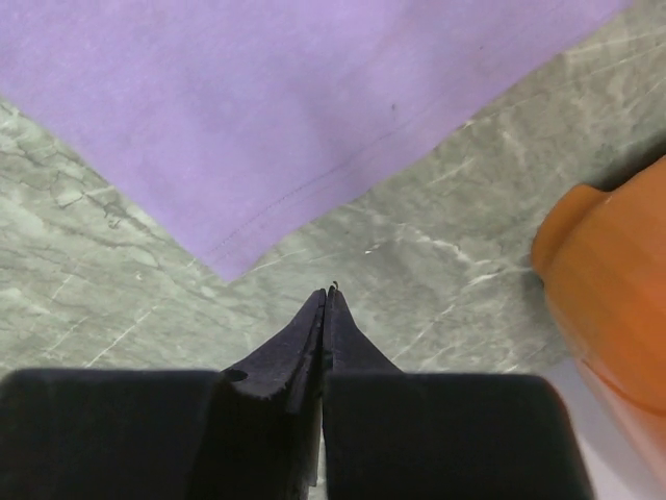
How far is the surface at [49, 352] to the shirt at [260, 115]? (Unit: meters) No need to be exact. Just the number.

0.18

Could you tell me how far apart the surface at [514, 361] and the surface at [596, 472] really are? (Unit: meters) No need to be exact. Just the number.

0.11

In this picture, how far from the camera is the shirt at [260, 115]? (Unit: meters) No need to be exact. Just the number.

0.18

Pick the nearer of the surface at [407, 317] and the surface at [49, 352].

surface at [49, 352]

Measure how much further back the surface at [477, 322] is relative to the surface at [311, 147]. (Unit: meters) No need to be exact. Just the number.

0.12

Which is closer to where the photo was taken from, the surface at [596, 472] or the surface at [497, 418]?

surface at [497, 418]

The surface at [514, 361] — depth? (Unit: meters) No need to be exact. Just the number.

0.37

